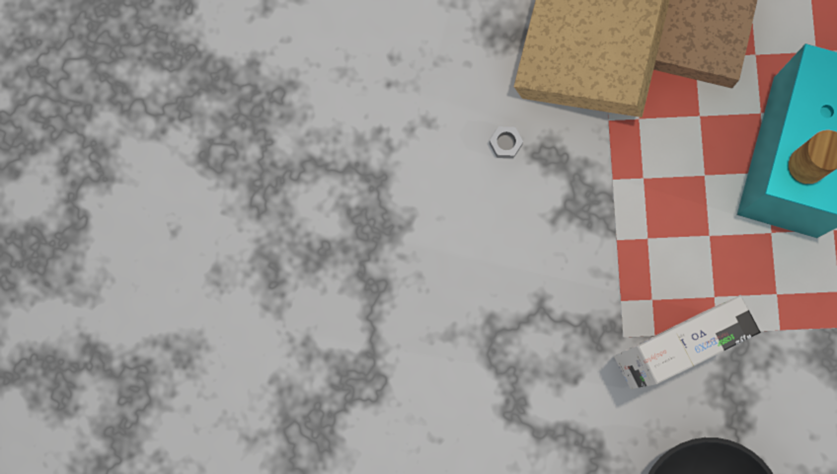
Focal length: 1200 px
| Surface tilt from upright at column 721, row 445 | 22 deg |
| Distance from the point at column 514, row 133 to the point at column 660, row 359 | 8in |
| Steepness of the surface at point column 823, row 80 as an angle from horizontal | 0 deg |
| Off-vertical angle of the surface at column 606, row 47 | 73 deg |
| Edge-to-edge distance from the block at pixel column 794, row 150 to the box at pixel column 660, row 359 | 3in |
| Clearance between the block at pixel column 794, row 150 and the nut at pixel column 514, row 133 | 6in |
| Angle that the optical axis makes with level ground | 81 deg |
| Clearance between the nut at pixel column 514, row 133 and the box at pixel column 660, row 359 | 6in |
